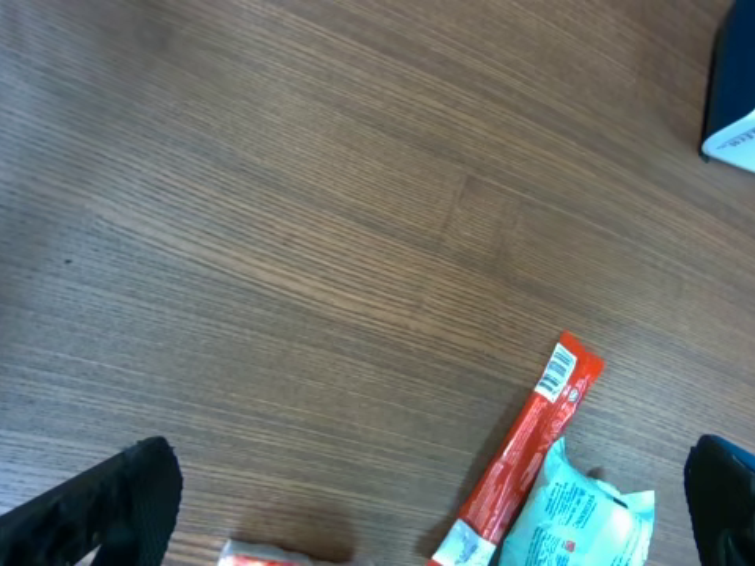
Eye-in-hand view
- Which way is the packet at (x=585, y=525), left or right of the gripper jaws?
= right
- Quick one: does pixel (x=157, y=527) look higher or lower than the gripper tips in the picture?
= lower
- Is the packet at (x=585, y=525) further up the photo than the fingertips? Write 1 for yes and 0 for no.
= 0
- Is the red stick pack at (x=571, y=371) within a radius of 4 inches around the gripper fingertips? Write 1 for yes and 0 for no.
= 0
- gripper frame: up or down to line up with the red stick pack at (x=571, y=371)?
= down
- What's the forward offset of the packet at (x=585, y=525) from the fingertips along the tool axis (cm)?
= 11.6
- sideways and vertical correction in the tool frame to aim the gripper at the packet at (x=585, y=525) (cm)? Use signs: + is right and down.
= (8.0, 16.2)
